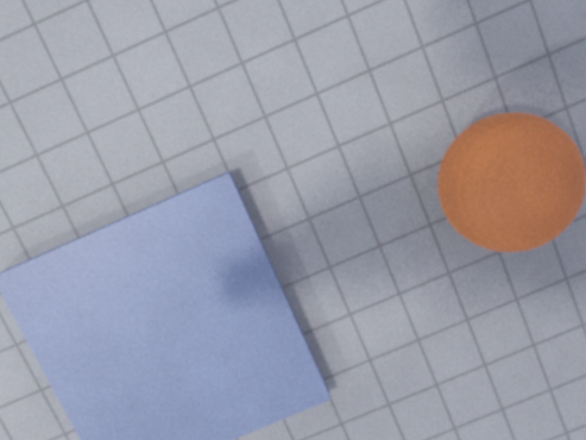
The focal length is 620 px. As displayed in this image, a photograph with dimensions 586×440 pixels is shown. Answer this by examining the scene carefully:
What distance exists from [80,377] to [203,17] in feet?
0.39

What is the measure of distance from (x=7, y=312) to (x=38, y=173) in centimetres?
4.7

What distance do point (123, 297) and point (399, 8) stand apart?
0.403 feet

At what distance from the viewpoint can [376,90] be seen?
0.631ft

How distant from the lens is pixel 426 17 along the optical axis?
0.621 ft

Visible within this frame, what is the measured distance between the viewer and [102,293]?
0.19 meters

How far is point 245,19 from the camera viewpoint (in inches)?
7.37

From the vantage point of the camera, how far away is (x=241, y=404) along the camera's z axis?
0.651 feet

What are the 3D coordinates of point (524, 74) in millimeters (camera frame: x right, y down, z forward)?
(72, -45, 193)

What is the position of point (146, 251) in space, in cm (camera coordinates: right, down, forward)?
(-4.5, 1.0, 18.9)

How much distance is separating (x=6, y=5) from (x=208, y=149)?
73 mm

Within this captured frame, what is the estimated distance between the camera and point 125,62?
7.39 inches

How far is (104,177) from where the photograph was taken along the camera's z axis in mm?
193

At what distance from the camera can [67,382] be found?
0.639ft

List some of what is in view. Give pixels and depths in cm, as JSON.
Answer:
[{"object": "tile", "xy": [165, 332], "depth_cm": 19.3}, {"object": "ball", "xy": [511, 182], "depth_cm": 15.9}]
